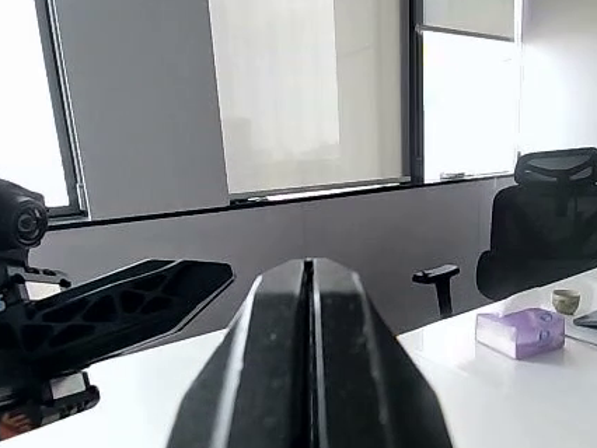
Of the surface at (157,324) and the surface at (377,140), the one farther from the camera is the surface at (377,140).
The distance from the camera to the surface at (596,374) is 64.0 centimetres.
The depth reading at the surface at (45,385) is 17.8 centimetres.
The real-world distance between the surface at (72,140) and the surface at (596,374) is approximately 147.8 centimetres.
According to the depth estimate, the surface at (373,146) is 202.6 centimetres from the camera.
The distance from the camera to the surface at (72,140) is 138.8 centimetres.
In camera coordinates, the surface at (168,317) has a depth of 18.7 centimetres.
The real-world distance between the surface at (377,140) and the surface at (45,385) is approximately 197.8 centimetres.
